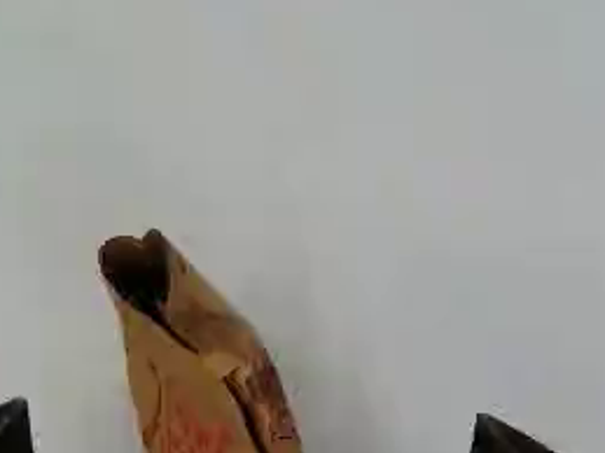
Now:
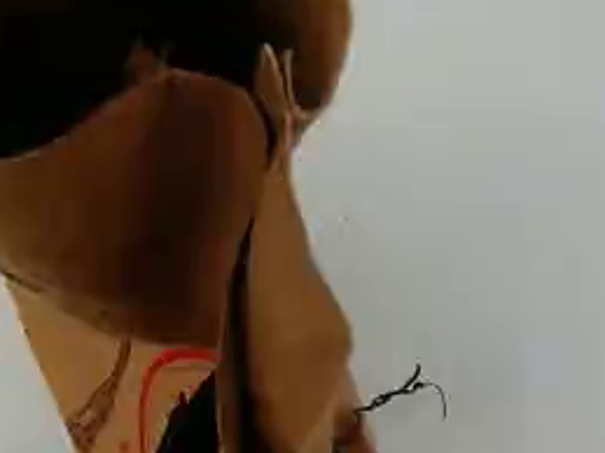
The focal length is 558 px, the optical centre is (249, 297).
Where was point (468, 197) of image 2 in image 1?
[404, 297]
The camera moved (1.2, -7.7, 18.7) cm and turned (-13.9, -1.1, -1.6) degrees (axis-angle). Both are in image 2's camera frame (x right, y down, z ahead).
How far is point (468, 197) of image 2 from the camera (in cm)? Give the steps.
Same point in image 1: (404, 297)
Lens distortion: small
Without the rotation = (404, 297) rotated by (13.9, 1.1, 1.6) degrees = (422, 163)
Parallax in x = 422 − 468 = -46 px
Pixels from centre = 422 − 249 = 173 px
Depth = (focal length × move right − pixels from centre × move ahead) / parallax = (558 × 1.2 − 173 × 18.7) / (-46) = (669.6 − 3235.1) / (-46) = -2565.5 / (-46) = 55.8 cm
